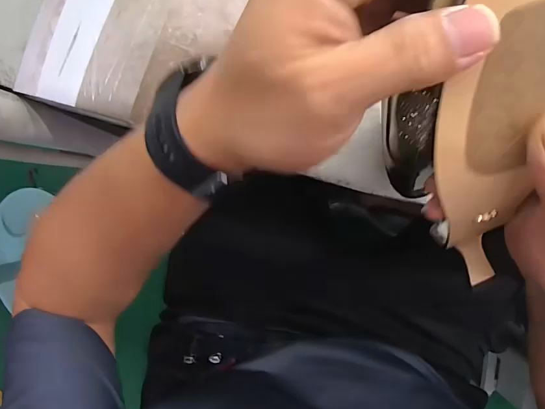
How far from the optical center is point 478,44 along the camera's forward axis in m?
0.106

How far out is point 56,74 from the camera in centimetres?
34.4

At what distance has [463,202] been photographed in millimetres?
177

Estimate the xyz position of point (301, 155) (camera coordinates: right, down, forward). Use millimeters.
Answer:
(10, -18, 143)

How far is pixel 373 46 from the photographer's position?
112mm

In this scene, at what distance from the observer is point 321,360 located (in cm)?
36.0

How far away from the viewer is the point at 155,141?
17.7 cm

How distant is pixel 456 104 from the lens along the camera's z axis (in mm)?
138

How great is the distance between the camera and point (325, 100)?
0.396ft

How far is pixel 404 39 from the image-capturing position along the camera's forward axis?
0.108m
